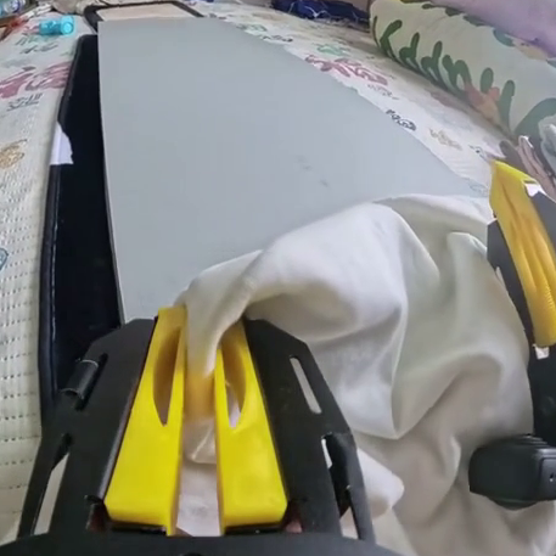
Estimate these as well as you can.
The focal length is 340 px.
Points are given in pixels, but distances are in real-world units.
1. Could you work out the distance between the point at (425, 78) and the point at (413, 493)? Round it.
206 cm
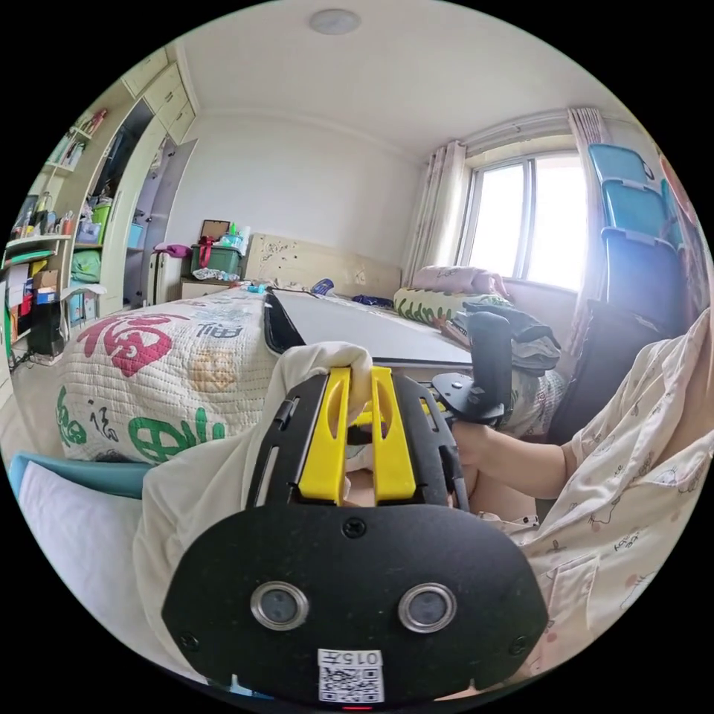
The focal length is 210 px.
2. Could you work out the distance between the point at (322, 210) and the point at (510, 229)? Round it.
342 cm
